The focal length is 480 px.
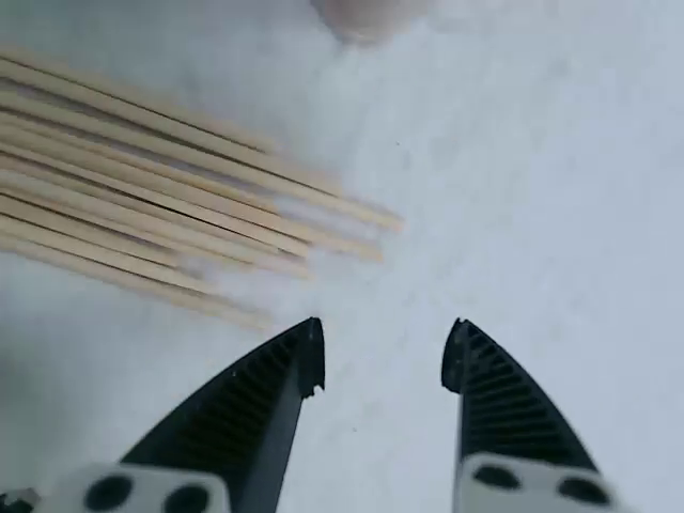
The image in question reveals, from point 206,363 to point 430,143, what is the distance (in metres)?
0.127

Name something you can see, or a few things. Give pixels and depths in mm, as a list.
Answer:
- loose chopsticks [161, 224]: 173 mm

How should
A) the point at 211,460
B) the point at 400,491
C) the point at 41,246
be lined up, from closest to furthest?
the point at 211,460 < the point at 41,246 < the point at 400,491

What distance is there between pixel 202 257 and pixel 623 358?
216mm

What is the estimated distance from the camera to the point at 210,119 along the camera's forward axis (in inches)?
6.92

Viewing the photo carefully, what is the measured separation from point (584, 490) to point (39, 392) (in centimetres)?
17.4

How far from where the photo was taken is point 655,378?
0.853ft

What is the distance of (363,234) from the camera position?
0.658 ft

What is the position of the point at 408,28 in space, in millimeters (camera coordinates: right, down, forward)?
(23, -93, 197)

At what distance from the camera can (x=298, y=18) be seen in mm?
183

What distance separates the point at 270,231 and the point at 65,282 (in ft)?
0.238

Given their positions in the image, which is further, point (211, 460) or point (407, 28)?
point (407, 28)

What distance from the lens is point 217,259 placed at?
0.599ft

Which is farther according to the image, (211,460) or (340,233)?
(340,233)

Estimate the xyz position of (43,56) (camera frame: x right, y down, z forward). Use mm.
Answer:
(-102, -66, 159)

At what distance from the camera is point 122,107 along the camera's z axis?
16.7 centimetres

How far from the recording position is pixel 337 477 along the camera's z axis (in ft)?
0.699

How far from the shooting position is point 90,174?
0.542 ft
